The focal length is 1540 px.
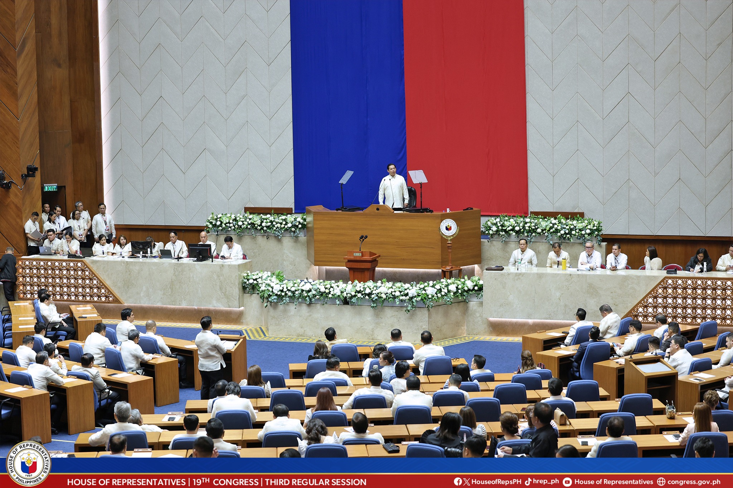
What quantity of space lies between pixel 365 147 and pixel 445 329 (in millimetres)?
10393

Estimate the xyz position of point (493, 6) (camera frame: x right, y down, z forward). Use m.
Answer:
(2.82, -5.27, 34.03)

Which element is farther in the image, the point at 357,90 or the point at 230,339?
the point at 357,90

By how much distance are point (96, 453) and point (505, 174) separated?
22.5 m

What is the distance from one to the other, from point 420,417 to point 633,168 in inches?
749

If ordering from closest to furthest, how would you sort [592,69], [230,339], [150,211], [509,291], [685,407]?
[685,407] < [230,339] < [509,291] < [592,69] < [150,211]

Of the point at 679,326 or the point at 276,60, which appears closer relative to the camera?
the point at 679,326

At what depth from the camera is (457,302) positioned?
2683 cm

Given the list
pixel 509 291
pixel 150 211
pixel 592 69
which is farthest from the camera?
pixel 150 211

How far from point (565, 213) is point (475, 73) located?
148 inches

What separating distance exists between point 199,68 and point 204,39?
2.41 ft

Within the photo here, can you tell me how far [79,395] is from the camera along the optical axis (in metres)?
18.5

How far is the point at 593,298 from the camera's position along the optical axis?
84.4 ft

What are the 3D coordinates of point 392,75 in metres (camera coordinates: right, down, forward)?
(0.60, -3.90, 35.59)

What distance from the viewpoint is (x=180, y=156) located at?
126 feet

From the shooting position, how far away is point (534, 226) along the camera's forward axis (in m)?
31.5

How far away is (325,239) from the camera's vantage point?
31562 mm

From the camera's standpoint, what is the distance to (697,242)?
106 feet

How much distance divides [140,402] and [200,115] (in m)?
19.2

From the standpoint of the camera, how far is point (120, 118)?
39.1 metres

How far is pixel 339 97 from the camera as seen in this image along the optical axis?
36312 mm

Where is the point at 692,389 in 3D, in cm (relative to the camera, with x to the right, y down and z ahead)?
(369, 165, 1742)

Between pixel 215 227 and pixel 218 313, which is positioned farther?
pixel 215 227
